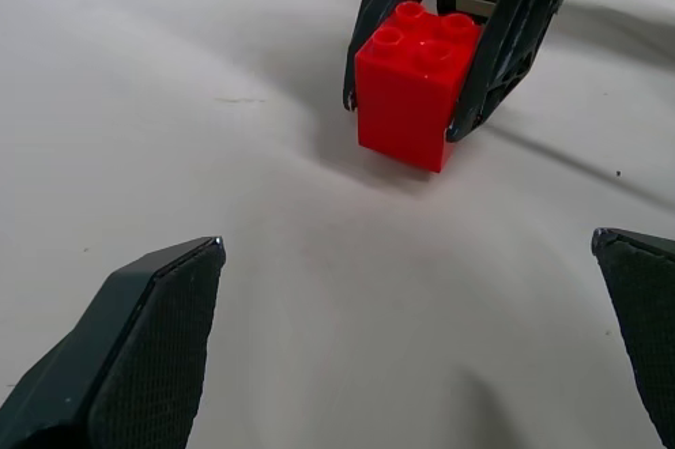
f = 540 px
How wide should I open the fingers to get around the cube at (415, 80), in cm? 3.2 cm.
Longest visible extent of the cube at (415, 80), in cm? 4.7 cm.
